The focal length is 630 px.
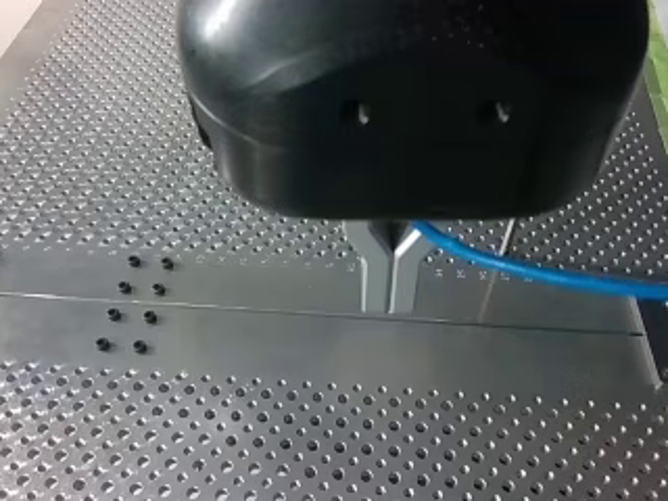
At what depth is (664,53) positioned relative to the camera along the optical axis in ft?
2.708

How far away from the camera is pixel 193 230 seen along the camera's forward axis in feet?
1.993

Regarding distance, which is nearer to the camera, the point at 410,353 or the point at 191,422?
the point at 191,422

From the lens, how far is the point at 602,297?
0.557 m

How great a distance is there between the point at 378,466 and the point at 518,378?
0.447ft

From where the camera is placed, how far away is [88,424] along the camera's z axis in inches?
18.60

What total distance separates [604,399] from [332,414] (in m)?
0.212

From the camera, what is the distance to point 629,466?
45.4 cm

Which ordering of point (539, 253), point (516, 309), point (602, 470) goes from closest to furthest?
point (602, 470), point (516, 309), point (539, 253)

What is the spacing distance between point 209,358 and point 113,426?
0.087 metres

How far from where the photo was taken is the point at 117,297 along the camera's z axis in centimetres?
55.2

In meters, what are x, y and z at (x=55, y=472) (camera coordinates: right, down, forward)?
(-0.197, 0.157, 0.448)

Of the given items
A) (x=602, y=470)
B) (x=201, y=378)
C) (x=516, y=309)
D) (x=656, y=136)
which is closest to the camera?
(x=602, y=470)

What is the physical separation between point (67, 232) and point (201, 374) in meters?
0.213

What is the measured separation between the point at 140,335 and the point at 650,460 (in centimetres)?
40.5

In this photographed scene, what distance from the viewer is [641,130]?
2.345ft

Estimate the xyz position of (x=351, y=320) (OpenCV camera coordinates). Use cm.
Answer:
(1.5, 6.0, 53.8)

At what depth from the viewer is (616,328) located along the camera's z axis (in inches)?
21.06

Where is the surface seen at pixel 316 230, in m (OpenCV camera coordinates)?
(-0.017, -0.019, 0.609)

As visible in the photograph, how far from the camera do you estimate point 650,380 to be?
50.2cm

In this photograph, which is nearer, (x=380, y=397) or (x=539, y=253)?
(x=380, y=397)

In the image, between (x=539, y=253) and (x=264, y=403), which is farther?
(x=539, y=253)

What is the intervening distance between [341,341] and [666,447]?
0.257 metres
